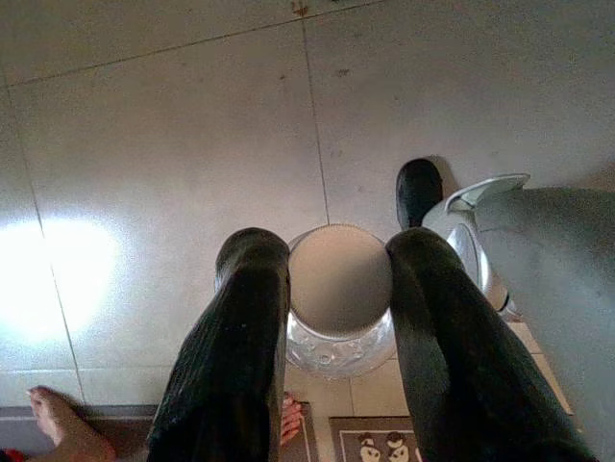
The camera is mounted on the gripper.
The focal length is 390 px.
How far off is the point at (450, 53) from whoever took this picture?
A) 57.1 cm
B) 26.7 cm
A
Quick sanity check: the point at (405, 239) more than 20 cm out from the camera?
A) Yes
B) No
B
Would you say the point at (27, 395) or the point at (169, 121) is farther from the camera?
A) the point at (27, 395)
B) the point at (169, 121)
A
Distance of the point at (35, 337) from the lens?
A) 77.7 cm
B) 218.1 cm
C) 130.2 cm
A
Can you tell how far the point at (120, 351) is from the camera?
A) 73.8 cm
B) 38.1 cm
A
